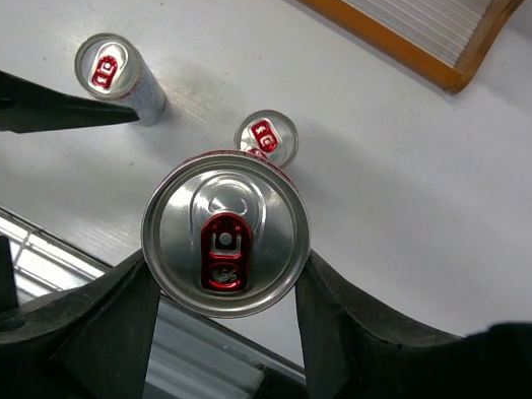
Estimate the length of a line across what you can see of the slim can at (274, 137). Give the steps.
Physical span ≈ 4.8 cm
Opposite edges: (242, 123), (297, 148)
Span in pixels = √((297 − 242)² + (148 − 123)²) = 60 px
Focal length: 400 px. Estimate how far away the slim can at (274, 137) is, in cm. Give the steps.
Depth = focal length × physical span ÷ span in pixels = 400 × 4.8 ÷ 60 = 32.0 cm
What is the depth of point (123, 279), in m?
0.105
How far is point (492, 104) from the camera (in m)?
0.455
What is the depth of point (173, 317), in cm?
44.9
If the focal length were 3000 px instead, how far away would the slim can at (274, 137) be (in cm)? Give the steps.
Depth = focal length × physical span ÷ span in pixels = 3000 × 4.8 ÷ 60 = 240.0 cm
